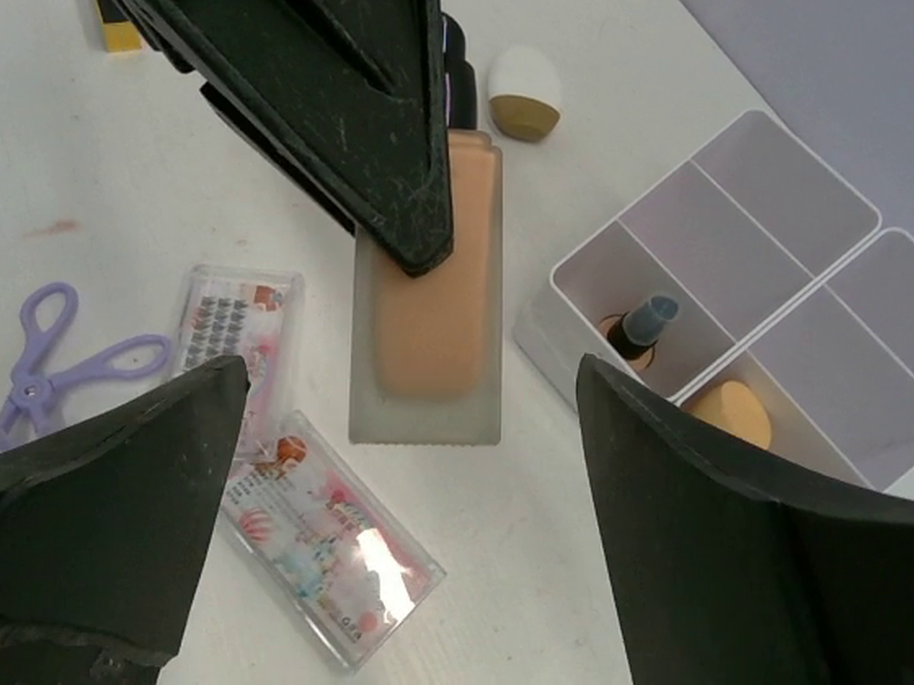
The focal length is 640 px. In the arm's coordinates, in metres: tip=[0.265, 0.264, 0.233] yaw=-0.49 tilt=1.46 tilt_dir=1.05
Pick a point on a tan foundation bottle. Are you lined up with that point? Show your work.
Tan foundation bottle: pixel (426, 333)
Going straight down, the gripper lands at: (409, 374)
Gap right in the picture: about 0.000 m
Gap up in the picture: about 0.000 m
Picture right, in the arm's axes = (cos(yaw), sin(yaw)) = (cos(-0.49), sin(-0.49)) = (0.882, -0.471)
Picture up, in the arm's axes = (-sin(yaw), cos(yaw)) = (0.471, 0.882)
Move = gap right * picture right + gap up * picture up = 0.000 * (0.882, -0.471) + 0.000 * (0.471, 0.882) = (0.000, 0.000) m
Target = tip + move = (0.265, 0.264) + (0.000, 0.000) = (0.265, 0.264) m
Distance to move = sqrt(0.000^2 + 0.000^2) = 0.000 m
Lined up (within 0.02 m)? 0.000 < 0.02, so yes
